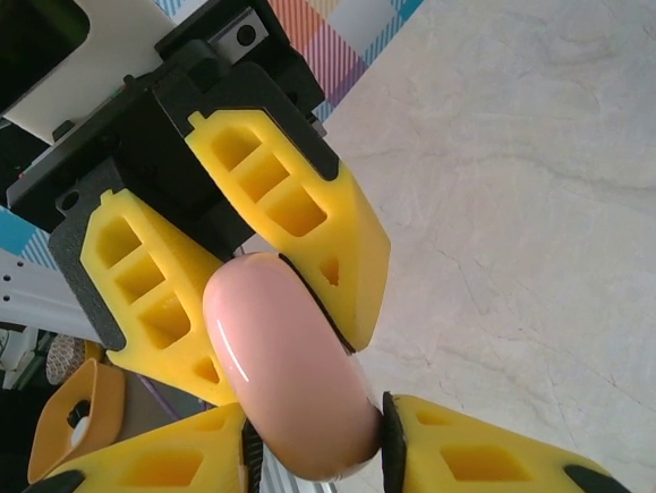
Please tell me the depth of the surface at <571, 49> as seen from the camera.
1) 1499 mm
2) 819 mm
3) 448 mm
3

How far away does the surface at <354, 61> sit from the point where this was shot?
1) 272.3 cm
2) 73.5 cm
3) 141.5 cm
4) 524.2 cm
2

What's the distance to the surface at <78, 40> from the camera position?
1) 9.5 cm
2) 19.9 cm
1

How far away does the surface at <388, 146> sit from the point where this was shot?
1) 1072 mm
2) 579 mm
2

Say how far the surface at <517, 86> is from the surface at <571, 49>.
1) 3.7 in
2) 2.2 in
2

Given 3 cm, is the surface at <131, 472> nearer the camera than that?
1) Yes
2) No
2

